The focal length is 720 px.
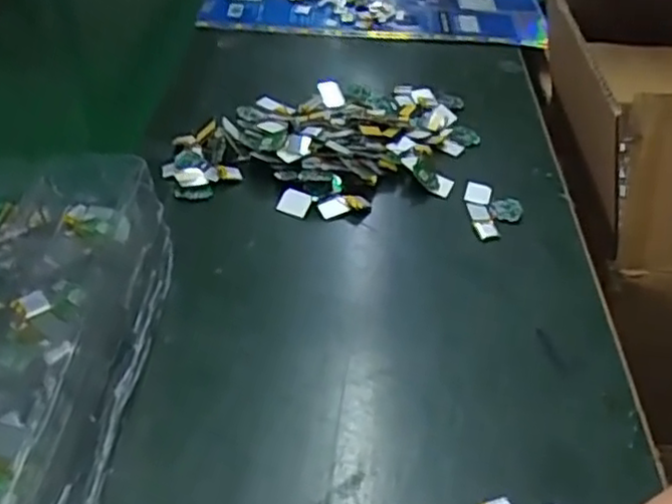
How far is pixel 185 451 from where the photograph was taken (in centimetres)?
36.4

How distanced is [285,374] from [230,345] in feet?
0.125

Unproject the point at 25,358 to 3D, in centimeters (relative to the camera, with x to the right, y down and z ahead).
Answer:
(-14.3, 4.9, 34.1)

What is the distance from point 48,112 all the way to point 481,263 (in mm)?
1323

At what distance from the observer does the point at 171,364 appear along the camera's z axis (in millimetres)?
402

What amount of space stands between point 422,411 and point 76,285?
0.194 metres

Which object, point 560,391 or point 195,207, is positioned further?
point 195,207

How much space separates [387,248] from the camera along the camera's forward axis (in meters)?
0.493

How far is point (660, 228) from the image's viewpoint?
0.531m

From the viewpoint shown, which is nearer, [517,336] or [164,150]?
[517,336]

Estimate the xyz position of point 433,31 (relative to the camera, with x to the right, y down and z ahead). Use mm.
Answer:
(106, -239, 776)

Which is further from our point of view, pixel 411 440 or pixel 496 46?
pixel 496 46

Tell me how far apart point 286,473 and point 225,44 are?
51.0 centimetres

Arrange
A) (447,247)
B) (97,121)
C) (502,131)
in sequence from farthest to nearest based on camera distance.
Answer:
(97,121) > (502,131) > (447,247)

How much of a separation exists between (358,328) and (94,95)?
129.6 centimetres

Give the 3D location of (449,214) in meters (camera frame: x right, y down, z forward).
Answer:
(0.083, -0.028, 0.526)

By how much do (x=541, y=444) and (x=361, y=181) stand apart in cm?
24.3

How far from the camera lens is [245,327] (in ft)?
1.421

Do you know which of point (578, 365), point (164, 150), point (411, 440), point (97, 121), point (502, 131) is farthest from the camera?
point (97, 121)

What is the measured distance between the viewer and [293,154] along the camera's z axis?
0.551 metres

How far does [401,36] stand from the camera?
2.499ft

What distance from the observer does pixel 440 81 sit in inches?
26.31

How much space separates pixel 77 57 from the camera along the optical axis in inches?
59.59
